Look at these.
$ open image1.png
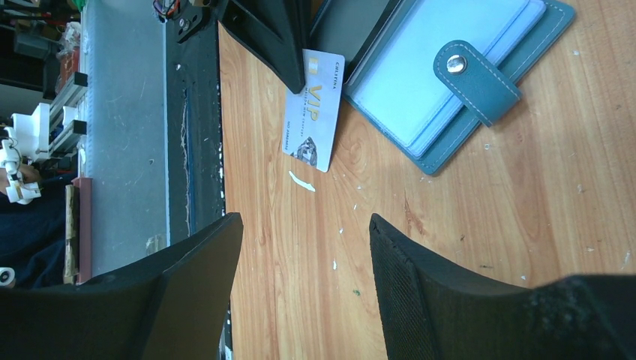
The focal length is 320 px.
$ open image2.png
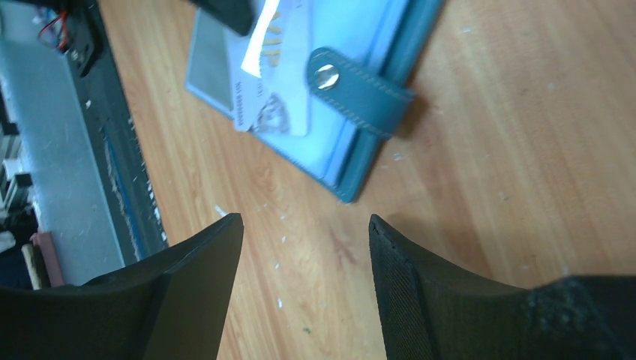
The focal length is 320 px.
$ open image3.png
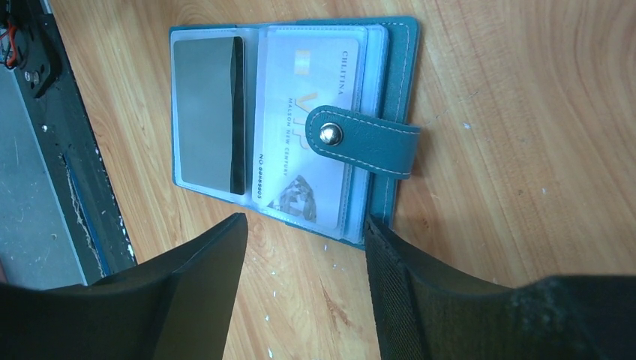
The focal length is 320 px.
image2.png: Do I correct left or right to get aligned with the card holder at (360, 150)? For the card holder at (360, 150), it's right.
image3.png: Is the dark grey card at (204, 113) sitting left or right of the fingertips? Left, I think.
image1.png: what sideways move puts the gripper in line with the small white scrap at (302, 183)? 0.5cm left to line up with the small white scrap at (302, 183).
